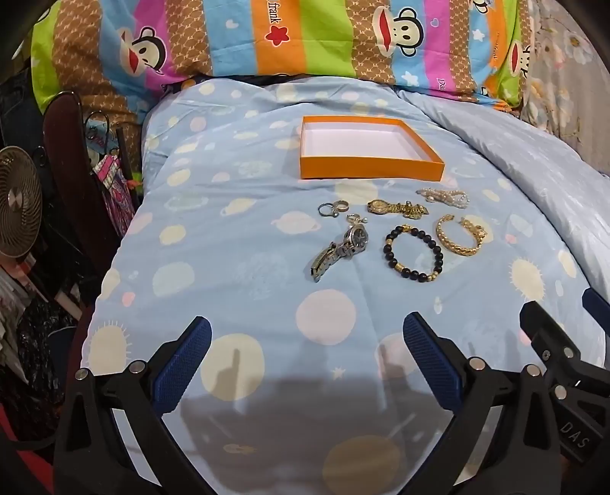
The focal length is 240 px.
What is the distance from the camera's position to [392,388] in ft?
0.438

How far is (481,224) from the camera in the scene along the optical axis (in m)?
0.235

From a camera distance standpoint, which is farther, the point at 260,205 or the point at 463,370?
the point at 260,205

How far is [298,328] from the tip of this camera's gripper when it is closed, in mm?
49

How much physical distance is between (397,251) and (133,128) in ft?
2.441

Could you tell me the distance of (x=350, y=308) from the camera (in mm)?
179

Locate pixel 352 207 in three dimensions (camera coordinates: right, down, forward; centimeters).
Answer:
(5.4, -4.5, 26.1)

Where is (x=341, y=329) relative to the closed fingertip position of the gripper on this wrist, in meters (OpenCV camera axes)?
(0.028, 0.027, 0.037)

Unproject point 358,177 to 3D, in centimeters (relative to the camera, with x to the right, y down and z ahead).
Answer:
(7.1, -9.3, 29.8)

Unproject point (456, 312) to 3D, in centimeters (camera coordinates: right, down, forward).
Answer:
(13.1, 5.6, 16.6)

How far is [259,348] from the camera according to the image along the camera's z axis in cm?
16.1

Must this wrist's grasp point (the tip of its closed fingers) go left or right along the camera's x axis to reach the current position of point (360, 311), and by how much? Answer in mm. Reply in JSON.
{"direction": "right", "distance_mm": 44}

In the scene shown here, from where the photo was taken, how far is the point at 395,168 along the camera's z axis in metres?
0.283

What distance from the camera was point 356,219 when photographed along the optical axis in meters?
0.247

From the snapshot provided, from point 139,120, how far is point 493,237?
86.7 centimetres

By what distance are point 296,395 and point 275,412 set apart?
0.063 feet

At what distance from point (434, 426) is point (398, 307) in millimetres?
103

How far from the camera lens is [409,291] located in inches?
7.29

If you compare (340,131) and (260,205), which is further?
(340,131)

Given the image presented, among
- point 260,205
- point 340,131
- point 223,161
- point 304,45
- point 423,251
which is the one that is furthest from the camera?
point 304,45

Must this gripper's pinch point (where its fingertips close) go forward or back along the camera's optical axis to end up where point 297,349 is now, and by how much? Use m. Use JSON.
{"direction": "forward", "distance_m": 0.029}

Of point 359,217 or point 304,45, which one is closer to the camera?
point 359,217

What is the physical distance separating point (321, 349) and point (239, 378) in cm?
6.4

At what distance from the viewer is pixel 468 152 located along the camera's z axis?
14.94 inches

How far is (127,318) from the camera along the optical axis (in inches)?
6.78

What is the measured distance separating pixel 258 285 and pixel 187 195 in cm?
19.6

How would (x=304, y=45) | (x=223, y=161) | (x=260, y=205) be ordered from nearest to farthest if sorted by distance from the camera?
(x=260, y=205) < (x=223, y=161) < (x=304, y=45)
